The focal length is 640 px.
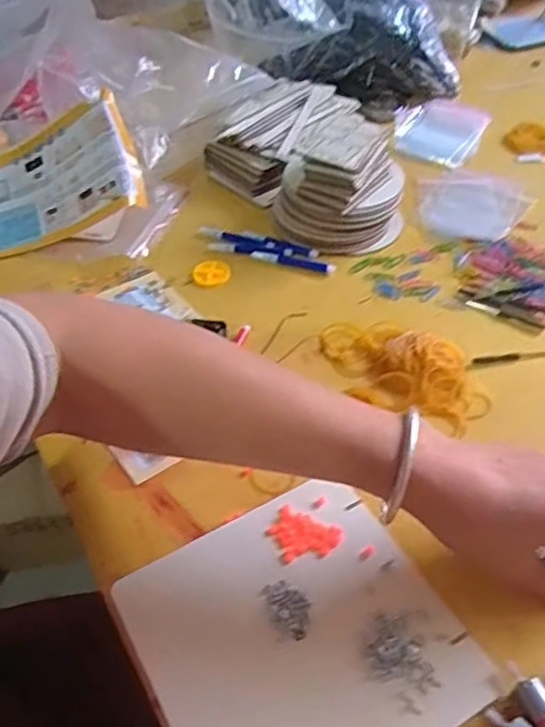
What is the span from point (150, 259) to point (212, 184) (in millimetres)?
166

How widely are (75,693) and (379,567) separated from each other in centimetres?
26.6

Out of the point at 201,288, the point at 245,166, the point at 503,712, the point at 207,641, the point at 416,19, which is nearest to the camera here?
the point at 503,712

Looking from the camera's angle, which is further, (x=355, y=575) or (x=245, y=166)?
(x=245, y=166)

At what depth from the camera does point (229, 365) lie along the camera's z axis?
0.335 metres

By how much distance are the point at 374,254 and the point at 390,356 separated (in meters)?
0.155

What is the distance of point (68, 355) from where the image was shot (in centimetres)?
32.0

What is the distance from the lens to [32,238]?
26.06 inches

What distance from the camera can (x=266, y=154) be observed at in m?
0.722

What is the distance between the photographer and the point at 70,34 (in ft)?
2.766

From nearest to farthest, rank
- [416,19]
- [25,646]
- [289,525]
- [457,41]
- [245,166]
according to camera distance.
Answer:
[289,525] < [25,646] < [245,166] < [416,19] < [457,41]

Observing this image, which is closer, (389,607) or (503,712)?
(503,712)

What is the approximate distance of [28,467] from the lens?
0.964 metres

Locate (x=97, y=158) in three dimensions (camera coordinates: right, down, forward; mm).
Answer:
(-184, -214, 681)

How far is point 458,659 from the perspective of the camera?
375 mm

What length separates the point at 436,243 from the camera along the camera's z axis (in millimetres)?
666

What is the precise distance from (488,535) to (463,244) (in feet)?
1.264

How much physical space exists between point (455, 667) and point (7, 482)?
2.539 ft

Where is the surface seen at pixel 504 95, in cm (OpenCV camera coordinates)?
(33.0, -38.0, 94.1)

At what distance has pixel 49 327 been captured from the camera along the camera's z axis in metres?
0.320

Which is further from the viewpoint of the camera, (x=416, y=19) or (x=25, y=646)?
(x=416, y=19)

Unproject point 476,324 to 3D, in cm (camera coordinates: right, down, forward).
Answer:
(18.3, -3.4, 58.4)

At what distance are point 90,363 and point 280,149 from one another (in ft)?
1.553
